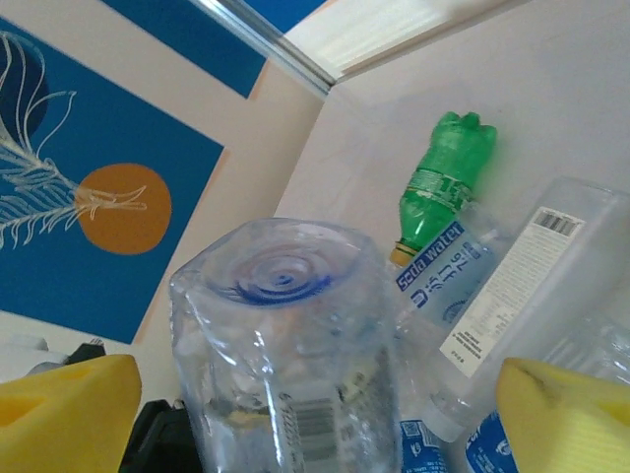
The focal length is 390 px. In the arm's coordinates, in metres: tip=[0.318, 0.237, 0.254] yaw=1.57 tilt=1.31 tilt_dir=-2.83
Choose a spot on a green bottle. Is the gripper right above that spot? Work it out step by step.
Green bottle: pixel (443, 177)
Going straight down, the gripper lands: right of the picture
Offset right in the picture ≈ -0.035 m
Offset up in the picture ≈ 0.241 m
Picture right, in the arm's axes = (cos(yaw), sin(yaw)) = (cos(1.57), sin(1.57)) = (0.001, 1.000)
Picture up, in the arm's axes = (-sin(yaw), cos(yaw)) = (-1.000, 0.001)
Move = offset right × picture right + offset up × picture up = -0.035 × (0.001, 1.000) + 0.241 × (-1.000, 0.001) = (-0.241, -0.035) m
Goal = tip + move = (0.318, 0.237) + (-0.241, -0.035) = (0.077, 0.202) m
Distance to move = √((-0.241)² + (-0.035)²) = 0.244 m
Lined up (within 0.02 m)? 0.244 ≥ 0.02, so no
